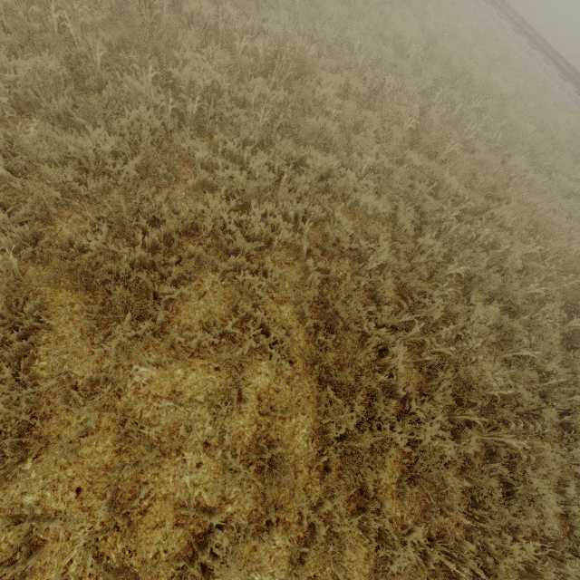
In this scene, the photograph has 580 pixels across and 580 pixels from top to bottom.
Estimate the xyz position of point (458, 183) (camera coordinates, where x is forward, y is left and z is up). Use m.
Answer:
(6.25, -3.62, 2.29)

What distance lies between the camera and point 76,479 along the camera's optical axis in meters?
2.74

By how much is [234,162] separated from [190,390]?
3.43 m

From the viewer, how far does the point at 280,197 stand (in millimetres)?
4797

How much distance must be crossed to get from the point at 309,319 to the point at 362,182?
3167 mm

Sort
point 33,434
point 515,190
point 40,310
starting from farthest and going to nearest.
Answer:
point 515,190 → point 40,310 → point 33,434

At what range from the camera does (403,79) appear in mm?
7039

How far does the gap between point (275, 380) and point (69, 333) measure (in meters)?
2.42

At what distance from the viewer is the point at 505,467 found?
14.3 feet

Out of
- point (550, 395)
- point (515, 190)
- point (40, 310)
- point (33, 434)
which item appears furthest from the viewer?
point (515, 190)

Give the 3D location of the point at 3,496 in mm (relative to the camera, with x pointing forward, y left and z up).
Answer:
(2502, 2475, -1779)

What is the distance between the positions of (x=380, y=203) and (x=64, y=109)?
5.10 metres

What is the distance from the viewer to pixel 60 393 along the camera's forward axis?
2941 millimetres

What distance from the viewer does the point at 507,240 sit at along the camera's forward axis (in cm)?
615

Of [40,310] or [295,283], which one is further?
[295,283]

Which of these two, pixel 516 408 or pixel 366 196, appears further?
pixel 366 196

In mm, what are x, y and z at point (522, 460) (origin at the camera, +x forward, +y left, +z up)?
(4168, -3341, -2455)

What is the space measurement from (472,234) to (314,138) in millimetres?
3625

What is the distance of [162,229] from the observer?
3727mm

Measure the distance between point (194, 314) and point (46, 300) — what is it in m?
1.59

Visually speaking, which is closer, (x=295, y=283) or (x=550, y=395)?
(x=295, y=283)

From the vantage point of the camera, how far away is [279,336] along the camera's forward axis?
3.66 meters

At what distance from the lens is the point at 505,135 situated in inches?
340
